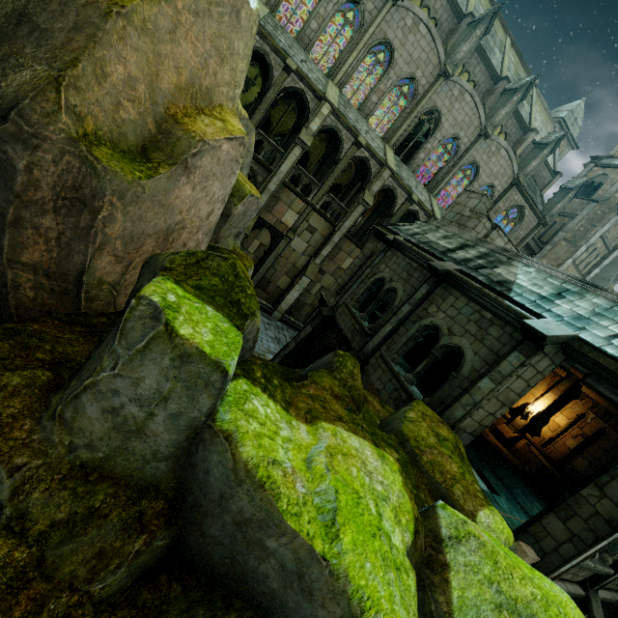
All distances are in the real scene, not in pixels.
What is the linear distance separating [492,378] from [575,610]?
458 centimetres

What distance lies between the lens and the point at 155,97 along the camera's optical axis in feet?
11.6

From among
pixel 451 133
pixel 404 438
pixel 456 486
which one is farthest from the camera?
pixel 451 133

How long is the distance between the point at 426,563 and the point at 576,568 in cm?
807

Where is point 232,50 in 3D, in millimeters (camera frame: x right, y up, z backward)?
(-1099, 3696, -4422)

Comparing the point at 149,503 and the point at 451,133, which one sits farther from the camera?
the point at 451,133

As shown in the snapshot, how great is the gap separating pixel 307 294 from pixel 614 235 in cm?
3260

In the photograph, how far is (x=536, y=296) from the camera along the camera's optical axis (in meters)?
8.05

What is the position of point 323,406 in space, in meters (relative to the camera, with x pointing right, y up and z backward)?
(0.18, -1.18, -3.76)

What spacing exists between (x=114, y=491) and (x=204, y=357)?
1120mm

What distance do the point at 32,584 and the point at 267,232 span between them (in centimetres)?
2190

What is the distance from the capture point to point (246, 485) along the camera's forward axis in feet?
7.23

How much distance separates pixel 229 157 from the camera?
448cm

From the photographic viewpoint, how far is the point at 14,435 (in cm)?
214

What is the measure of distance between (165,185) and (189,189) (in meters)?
0.44

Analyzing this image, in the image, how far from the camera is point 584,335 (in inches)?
258

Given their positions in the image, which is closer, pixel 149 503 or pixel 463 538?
pixel 149 503

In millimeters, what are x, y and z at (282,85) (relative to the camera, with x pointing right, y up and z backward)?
(-1587, 13361, -18469)

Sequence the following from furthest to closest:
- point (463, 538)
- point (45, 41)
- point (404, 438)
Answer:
point (404, 438) → point (463, 538) → point (45, 41)

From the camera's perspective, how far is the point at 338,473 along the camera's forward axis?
8.71 feet

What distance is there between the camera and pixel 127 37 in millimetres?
3102

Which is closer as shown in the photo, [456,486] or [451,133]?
[456,486]

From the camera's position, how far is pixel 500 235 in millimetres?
14641
